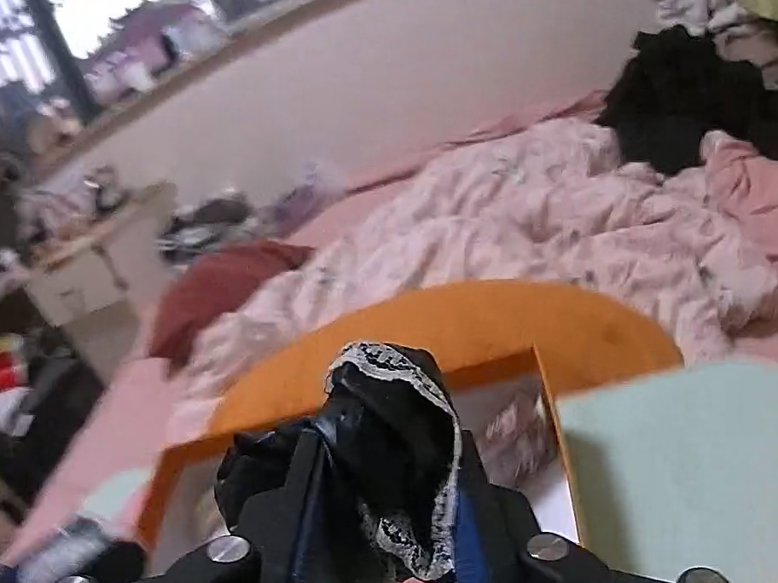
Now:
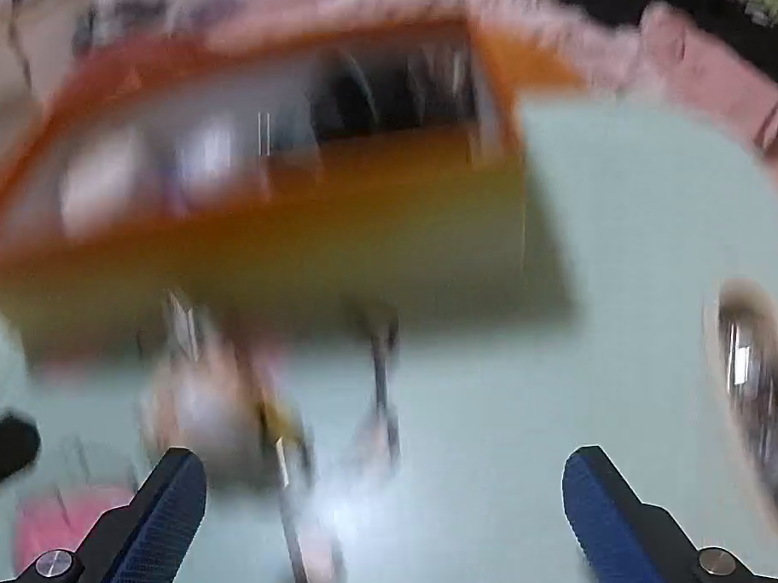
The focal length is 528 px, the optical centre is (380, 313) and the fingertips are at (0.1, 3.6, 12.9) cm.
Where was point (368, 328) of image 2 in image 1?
out of view
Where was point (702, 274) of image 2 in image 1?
[763, 569]
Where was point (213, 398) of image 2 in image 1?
out of view
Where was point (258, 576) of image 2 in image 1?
out of view
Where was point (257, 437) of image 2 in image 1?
out of view
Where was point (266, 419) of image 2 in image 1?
out of view
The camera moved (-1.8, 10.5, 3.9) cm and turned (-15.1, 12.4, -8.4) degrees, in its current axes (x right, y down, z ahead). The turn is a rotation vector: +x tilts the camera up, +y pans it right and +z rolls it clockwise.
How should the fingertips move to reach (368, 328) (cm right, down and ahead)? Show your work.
In image 1: out of view, so can't triangulate
Estimated depth ~ 19.7 cm
Right of the camera = (x - centre x) * depth / focal length = (368 - 380) * 19.7 / 528 = -0.4 cm
Down from the camera = (y - centre y) * depth / focal length = (328 - 313) * 19.7 / 528 = 0.6 cm
Offset = (right, down, depth) - fingertips = (-0.4, 0.6, 19.7) - (0.1, 3.6, 12.9) = (-0.5, -3.0, 6.8) cm
Between the fingers? no
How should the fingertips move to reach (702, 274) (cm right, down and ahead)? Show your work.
In image 1: (763, 569)
Lens distortion: too large to triangulate
Estimated depth ~ 18.4 cm
Right of the camera ~ 13.0 cm
Down from the camera ~ -1.6 cm
Offset = (right, down, depth) - fingertips = (13.0, -1.6, 18.4) - (0.1, 3.6, 12.9) = (12.9, -5.2, 5.5) cm
Between the fingers? no
